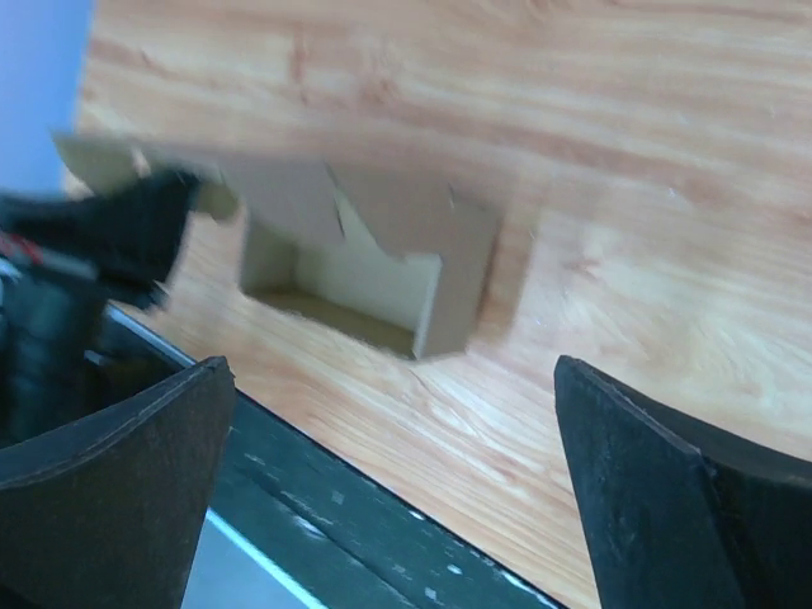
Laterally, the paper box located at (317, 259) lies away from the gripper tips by 0.05 metres to the left.
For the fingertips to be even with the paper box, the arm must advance 0.22 metres.
